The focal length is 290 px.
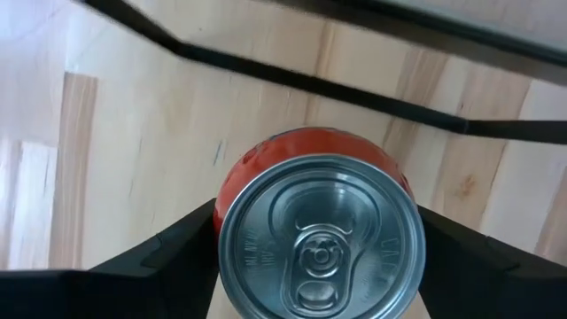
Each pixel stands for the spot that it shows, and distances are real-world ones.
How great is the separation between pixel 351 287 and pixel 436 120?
0.157 m

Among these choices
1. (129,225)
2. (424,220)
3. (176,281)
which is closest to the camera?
(176,281)

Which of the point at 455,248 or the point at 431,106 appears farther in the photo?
the point at 431,106

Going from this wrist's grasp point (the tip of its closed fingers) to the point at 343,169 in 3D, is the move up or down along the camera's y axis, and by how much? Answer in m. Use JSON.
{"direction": "up", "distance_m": 0.017}

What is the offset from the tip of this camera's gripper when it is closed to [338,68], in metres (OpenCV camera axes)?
(0.025, -0.081, 0.080)

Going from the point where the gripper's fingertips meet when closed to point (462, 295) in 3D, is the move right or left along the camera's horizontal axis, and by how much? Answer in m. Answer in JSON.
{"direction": "right", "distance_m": 0.034}

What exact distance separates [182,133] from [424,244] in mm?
169

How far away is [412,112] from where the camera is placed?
19.4 cm

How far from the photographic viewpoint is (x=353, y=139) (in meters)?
0.082

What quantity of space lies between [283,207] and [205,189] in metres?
0.141

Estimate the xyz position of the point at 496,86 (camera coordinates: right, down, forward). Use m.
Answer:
(0.141, -0.051, 0.191)

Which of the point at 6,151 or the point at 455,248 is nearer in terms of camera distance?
the point at 455,248

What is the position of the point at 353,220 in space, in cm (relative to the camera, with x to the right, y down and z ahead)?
(1.8, 1.5, 7.7)

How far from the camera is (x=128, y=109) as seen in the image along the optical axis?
7.73 inches

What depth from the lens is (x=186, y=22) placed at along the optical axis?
0.186 m

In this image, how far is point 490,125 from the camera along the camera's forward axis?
0.173 m

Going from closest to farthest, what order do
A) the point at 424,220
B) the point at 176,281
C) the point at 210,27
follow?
the point at 176,281 → the point at 424,220 → the point at 210,27

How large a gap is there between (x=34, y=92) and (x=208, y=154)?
126mm

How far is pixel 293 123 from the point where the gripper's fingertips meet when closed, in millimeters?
99

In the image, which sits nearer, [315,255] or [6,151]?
[315,255]

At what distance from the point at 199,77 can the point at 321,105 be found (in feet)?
0.275

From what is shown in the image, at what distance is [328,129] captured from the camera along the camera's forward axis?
87 mm

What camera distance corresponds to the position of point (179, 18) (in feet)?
0.610

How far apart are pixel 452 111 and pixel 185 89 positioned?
0.596 feet

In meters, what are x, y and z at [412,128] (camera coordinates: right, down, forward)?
(0.087, -0.023, 0.196)

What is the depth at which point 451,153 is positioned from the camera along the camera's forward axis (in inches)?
7.83

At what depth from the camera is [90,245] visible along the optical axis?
21.3cm
